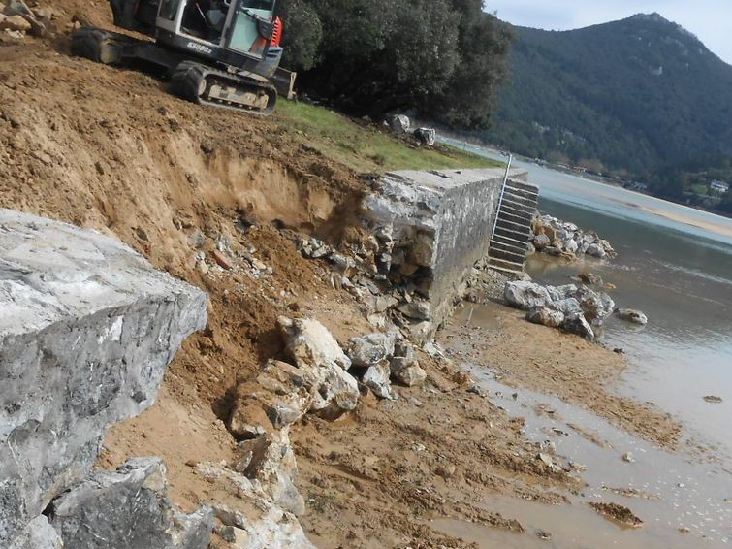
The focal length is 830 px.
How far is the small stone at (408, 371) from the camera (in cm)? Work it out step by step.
Opposite edges: (391, 372), (426, 372)
Actual span: about 35.5 cm
Span in pixels = 426 - 391 = 35 px
Distance from the camera = focal length * actual span / span in pixels = 830 * 35.5 / 35 = 841.9 cm
